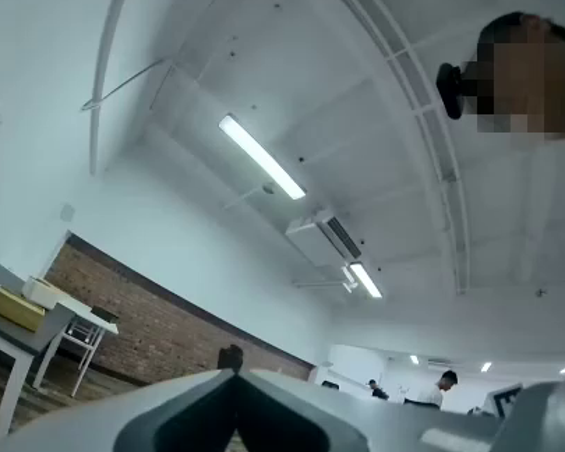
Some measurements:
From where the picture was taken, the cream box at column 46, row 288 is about 2 ft away.
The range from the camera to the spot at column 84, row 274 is 6 ft.
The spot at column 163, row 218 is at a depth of 8 ft.
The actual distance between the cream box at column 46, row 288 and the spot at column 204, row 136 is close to 8 ft.
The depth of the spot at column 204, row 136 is 8 ft.
